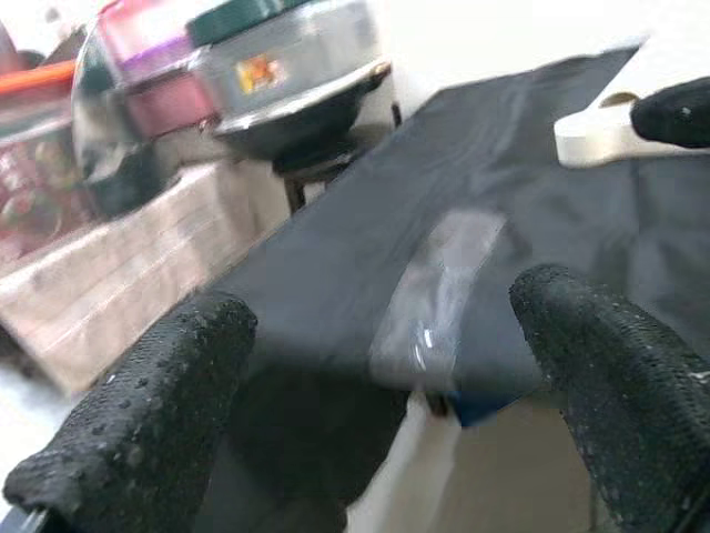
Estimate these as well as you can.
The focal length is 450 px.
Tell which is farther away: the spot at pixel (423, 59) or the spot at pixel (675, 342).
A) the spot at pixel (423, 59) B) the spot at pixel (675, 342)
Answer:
A
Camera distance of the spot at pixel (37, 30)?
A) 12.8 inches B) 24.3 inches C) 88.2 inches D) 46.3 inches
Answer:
D
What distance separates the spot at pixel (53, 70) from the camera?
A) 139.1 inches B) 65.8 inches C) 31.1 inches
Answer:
C
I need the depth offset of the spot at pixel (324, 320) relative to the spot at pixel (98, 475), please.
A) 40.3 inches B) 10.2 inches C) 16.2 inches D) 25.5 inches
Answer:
B
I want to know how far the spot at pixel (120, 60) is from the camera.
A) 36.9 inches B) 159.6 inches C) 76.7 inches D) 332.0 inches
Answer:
A
